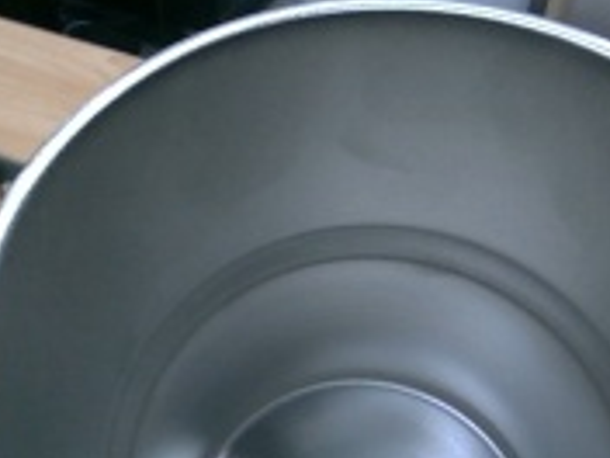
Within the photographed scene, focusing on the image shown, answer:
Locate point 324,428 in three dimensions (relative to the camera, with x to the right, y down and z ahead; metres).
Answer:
(0.003, 0.030, 0.110)

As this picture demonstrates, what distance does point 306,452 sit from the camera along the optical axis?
0.354 feet

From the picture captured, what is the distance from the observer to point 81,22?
158.6 cm

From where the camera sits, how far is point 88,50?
18.23 inches

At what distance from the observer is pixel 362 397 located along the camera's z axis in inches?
4.39

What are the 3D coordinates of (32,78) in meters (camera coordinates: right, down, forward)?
(-0.156, -0.086, 0.443)

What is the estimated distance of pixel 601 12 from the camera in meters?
1.727

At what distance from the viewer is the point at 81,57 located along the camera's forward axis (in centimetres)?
45.9

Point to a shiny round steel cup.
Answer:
[431, 372]

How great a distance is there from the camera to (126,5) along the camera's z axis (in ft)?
5.127

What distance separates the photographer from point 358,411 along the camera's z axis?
0.111 m
